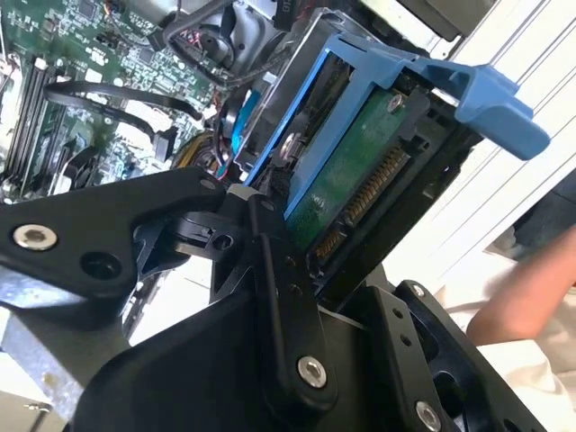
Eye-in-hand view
farther of the spot at pixel (530,178) and the spot at pixel (357,115) = spot at pixel (530,178)
farther from camera (the spot at pixel (410,417) vs the spot at pixel (208,32)) = spot at pixel (208,32)
farther one between the spot at pixel (417,42) and the spot at pixel (394,355) = spot at pixel (417,42)
3D dist the spot at pixel (410,417) to the spot at pixel (118,342) (metres) = 0.056
camera range to the spot at pixel (118,342) (metres) = 0.064
straight-line distance the spot at pixel (417,42) to the spot at pixel (357,115) (metres) = 0.115
the spot at pixel (208,32) distance from the spot at pixel (530,178) (metres) = 0.399
